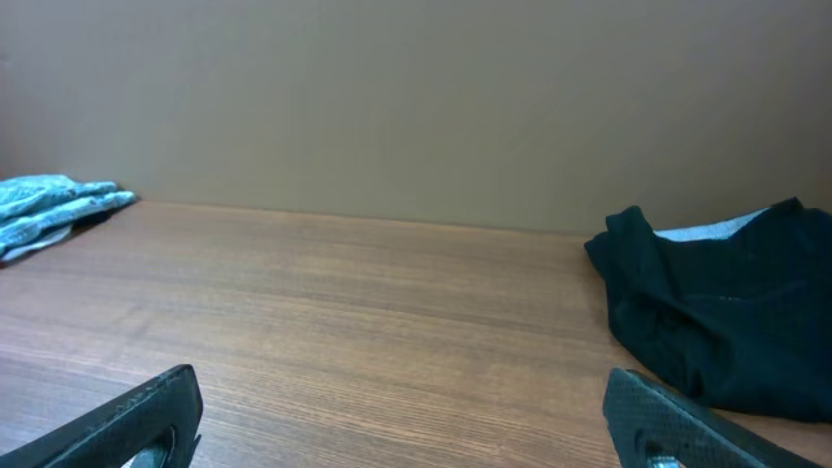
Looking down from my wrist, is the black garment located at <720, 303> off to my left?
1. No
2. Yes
1
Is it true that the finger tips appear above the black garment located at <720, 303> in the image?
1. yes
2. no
2
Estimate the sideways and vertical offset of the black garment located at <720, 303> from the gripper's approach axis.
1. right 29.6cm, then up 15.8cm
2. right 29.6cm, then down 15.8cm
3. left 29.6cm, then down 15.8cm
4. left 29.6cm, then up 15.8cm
2
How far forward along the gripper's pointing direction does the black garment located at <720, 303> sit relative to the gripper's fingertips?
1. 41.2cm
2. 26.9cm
2
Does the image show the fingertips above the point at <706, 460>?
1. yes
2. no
1
